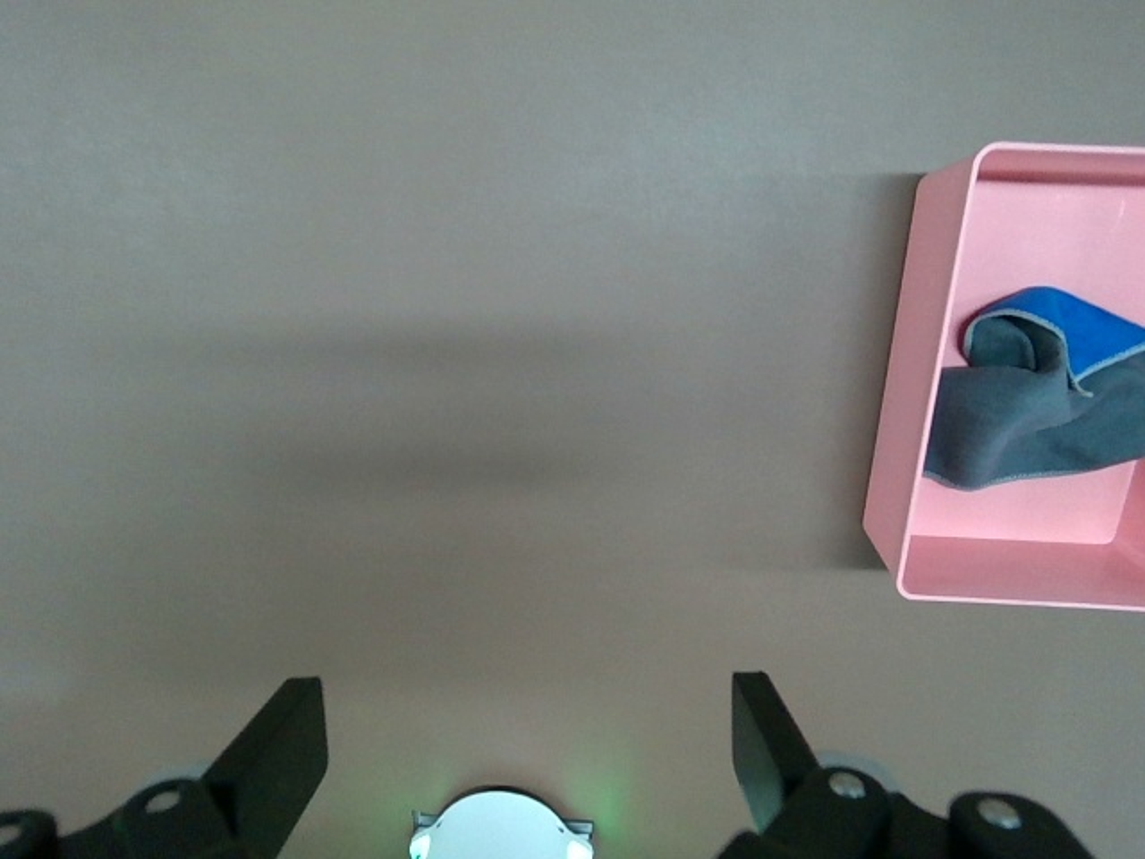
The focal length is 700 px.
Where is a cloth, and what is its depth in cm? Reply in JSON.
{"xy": [1038, 385], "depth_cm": 51.7}
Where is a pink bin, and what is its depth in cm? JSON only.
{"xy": [895, 466], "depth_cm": 53.5}
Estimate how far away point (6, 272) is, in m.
0.58
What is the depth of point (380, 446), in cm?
60.7
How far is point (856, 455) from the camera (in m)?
0.59
